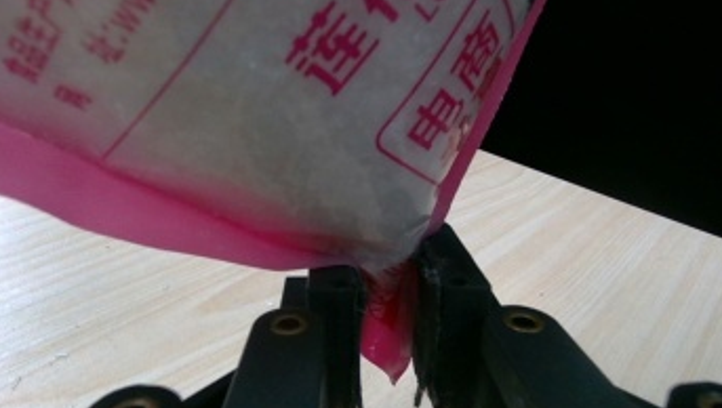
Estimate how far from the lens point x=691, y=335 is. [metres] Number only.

0.203

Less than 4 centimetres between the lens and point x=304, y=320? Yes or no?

no

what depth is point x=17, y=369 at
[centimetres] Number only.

15.7

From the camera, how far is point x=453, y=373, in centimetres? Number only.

7.8

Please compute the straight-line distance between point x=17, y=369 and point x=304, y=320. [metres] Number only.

0.149

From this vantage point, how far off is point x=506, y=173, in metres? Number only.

0.337

